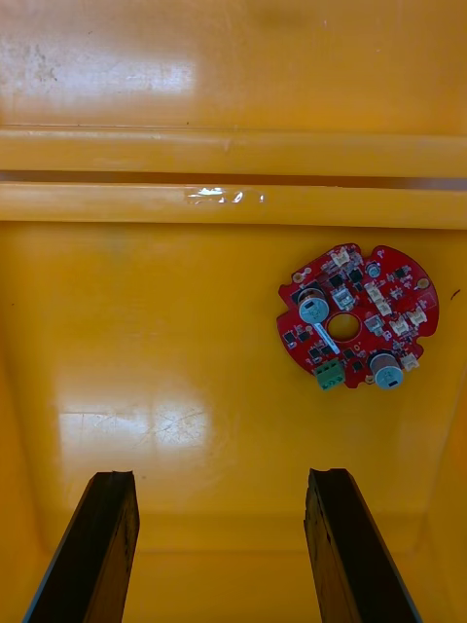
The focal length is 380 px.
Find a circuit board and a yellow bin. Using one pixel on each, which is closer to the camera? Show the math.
Circuit board: at (391, 302), depth ~ 21.7 cm
Yellow bin: at (151, 204), depth ~ 15.0 cm
Comparison: 15.0 < 21.7
Closer to the camera: yellow bin
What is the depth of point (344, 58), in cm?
18.8
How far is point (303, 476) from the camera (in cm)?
27.8
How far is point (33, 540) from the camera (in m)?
0.291
